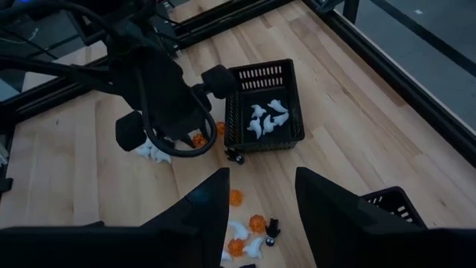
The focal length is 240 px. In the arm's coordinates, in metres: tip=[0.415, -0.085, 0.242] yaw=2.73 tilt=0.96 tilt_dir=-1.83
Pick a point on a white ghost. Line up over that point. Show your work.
White ghost: at (242, 233)
Where the gripper would land: (290, 251)
Offset right in the picture ~ -0.062 m
Offset up in the picture ~ 0.023 m
Picture right, in the arm's axes = (cos(yaw), sin(yaw)) = (cos(2.73), sin(2.73)) = (-0.916, 0.400)
Picture up, in the arm's axes = (-sin(yaw), cos(yaw)) = (-0.400, -0.916)
Move = offset right * picture right + offset up * picture up = -0.062 * (-0.916, 0.400) + 0.023 * (-0.400, -0.916) = (0.048, -0.046) m
New position = tip + move = (0.415, -0.085) + (0.048, -0.046) = (0.463, -0.131) m
Length of the move = sqrt(0.048**2 + (-0.046)**2) = 0.066 m
Lined up to begin with (within 0.02 m)? 0.066 >= 0.02, so no
